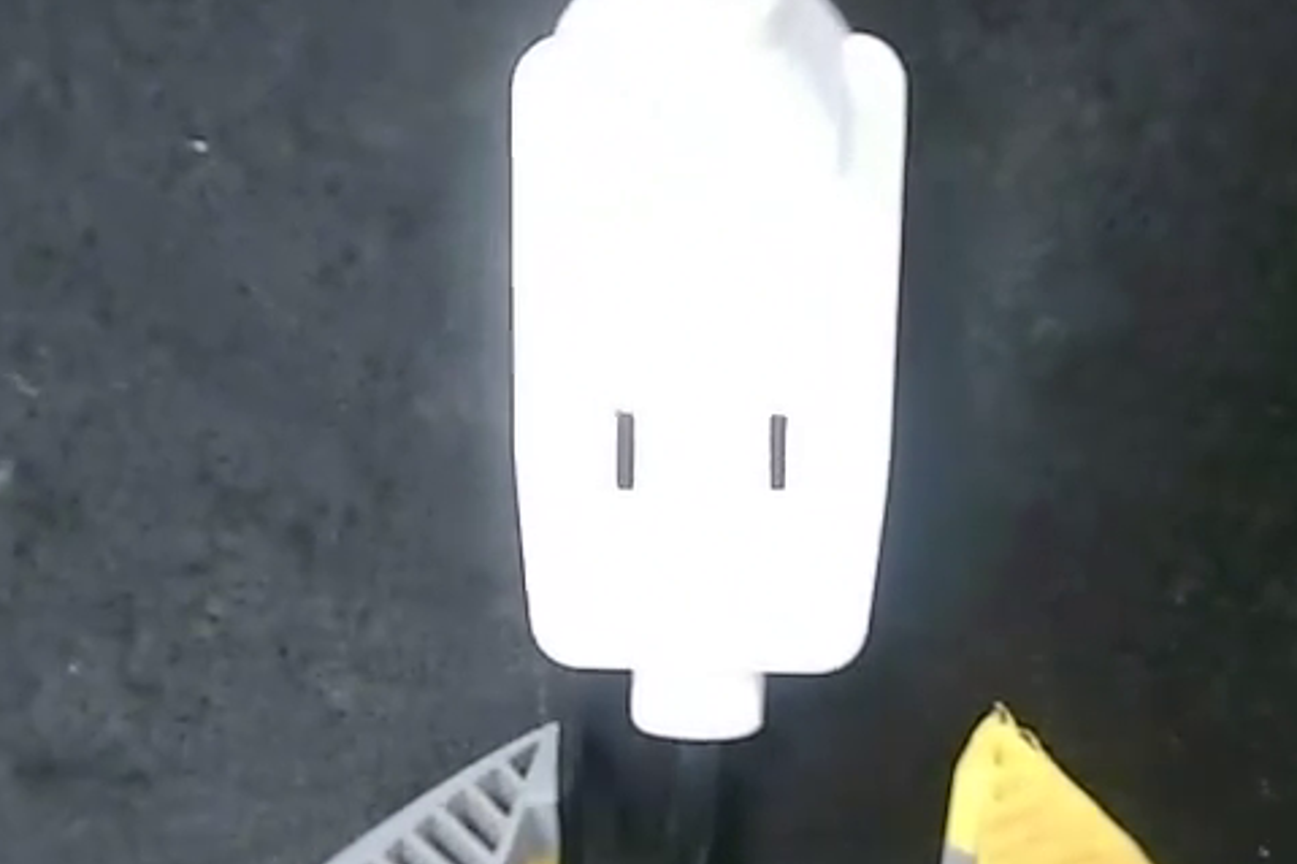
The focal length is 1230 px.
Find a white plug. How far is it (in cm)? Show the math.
Pixel: (708, 131)
Edge pixels: (515, 339), (894, 339)
Apparent span = 894 - 515 = 379 px
Real span ≈ 2.8 cm
Depth = focal length × real span / apparent span = 1230 × 2.8 / 379 = 9.1 cm
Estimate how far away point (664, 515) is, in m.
0.093
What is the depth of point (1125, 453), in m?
0.110
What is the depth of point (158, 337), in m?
0.115
